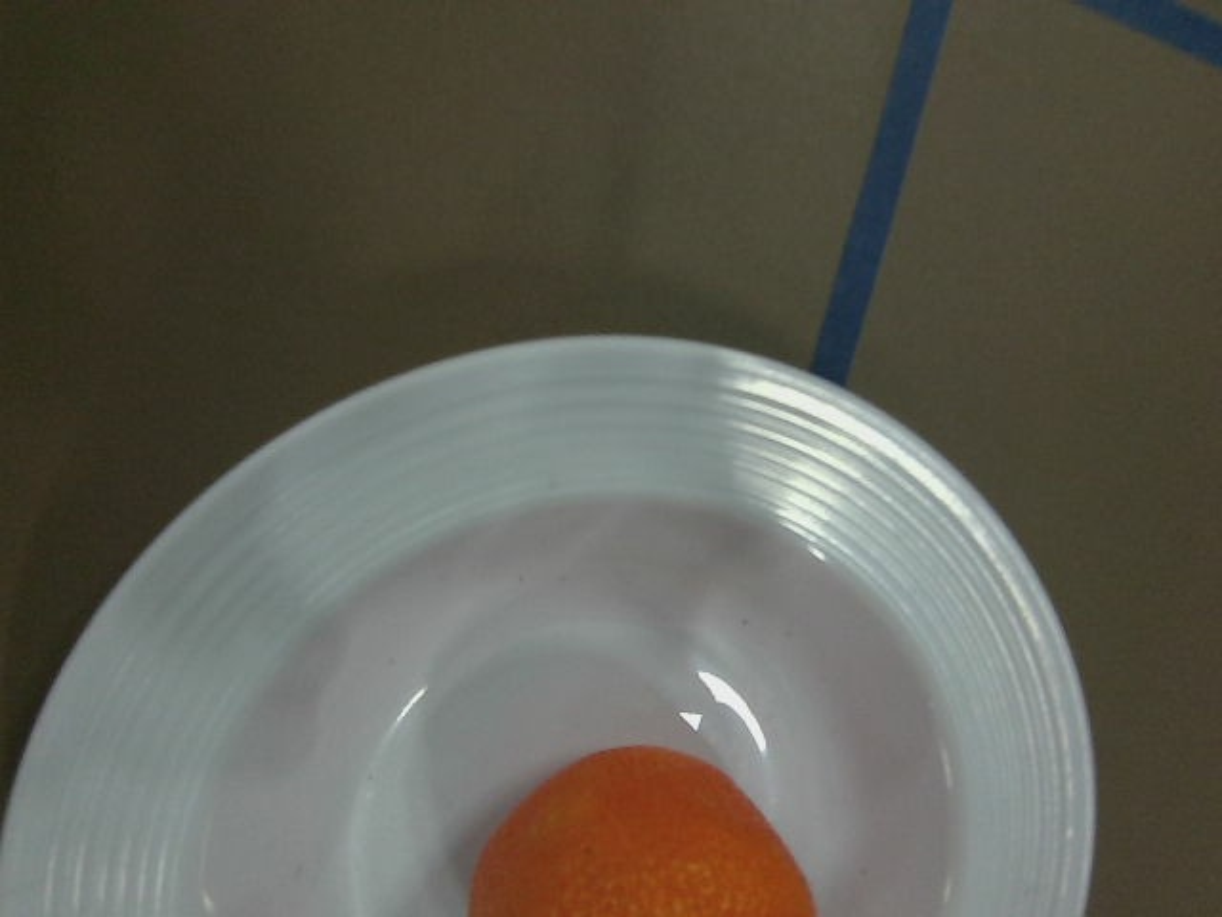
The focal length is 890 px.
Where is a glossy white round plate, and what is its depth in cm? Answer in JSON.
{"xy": [384, 497], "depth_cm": 15.4}
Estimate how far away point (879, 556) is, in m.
0.180
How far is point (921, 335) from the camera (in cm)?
21.3
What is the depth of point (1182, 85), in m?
0.221
